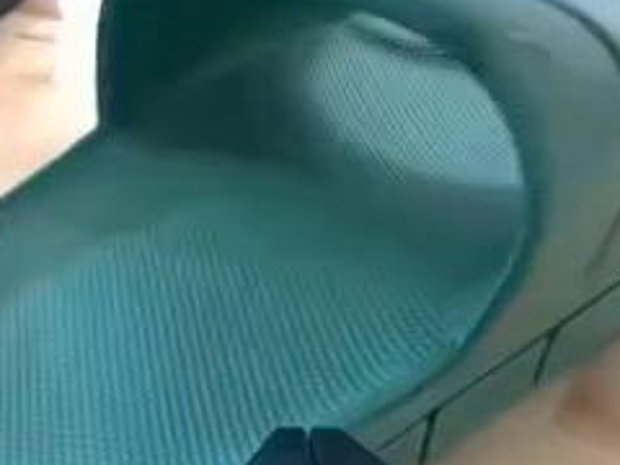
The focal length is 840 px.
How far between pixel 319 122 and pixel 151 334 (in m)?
0.07

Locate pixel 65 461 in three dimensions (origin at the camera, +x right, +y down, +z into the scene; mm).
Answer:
(-40, 37, 131)

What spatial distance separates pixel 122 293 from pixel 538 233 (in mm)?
80

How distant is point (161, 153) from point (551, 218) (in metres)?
0.10

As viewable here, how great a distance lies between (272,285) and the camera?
0.525 ft

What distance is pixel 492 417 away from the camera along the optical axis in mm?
147

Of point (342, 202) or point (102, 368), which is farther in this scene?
point (342, 202)

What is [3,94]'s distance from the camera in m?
0.26

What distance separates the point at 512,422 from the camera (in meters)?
0.15

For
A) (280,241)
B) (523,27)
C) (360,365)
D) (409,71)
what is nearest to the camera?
(523,27)

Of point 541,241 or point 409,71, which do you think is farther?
point 409,71

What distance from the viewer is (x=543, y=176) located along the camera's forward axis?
0.389 feet

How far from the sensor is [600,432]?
0.15 meters

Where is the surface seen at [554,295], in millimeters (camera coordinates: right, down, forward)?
(38, 10, 135)

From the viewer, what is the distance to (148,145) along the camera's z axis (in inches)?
7.77

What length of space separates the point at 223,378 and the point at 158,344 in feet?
0.05

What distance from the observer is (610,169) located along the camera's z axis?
0.13m

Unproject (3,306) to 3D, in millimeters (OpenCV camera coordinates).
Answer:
(-60, 14, 160)

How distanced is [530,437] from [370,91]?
85mm

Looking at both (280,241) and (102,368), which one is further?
(280,241)

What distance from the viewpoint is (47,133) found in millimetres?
240

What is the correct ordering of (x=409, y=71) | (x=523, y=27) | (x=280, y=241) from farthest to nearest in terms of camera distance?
(x=409, y=71) > (x=280, y=241) > (x=523, y=27)

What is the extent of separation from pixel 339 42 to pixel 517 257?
91 mm
